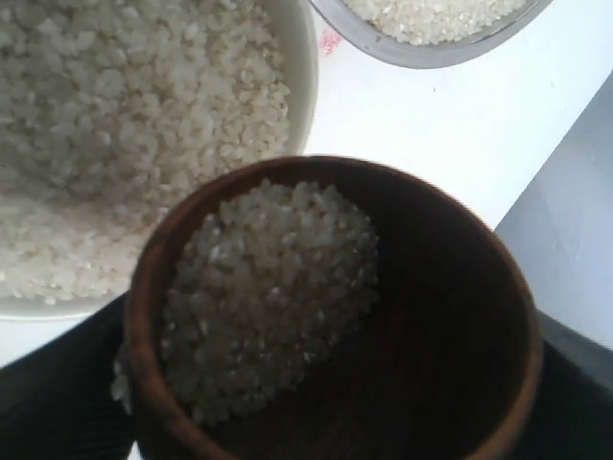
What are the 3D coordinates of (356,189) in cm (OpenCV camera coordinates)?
(1.2, -0.5, 11.4)

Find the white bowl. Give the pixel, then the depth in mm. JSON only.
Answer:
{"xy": [302, 86], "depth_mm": 153}

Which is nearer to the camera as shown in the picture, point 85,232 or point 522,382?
point 522,382

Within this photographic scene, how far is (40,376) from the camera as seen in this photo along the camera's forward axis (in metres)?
0.072

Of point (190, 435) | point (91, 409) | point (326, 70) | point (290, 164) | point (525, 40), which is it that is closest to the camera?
point (190, 435)

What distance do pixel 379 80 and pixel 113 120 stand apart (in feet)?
0.514

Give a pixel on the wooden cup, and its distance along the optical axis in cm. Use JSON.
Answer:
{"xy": [460, 316], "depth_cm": 10.7}

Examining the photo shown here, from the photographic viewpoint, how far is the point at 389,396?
0.384 feet

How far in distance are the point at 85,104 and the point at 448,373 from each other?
0.111 meters

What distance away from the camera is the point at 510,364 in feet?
0.288

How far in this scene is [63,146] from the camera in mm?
124

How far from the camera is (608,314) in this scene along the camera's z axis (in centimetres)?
54.2

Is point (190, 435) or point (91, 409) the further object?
point (91, 409)

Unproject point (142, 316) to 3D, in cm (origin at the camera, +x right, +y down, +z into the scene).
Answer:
(-2.7, 1.7, 7.8)

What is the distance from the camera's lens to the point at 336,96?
23.7 centimetres

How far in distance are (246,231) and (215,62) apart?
0.059 meters

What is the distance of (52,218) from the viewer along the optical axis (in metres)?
0.131

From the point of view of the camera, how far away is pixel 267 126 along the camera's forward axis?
0.510ft

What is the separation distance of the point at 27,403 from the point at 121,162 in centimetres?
8.0
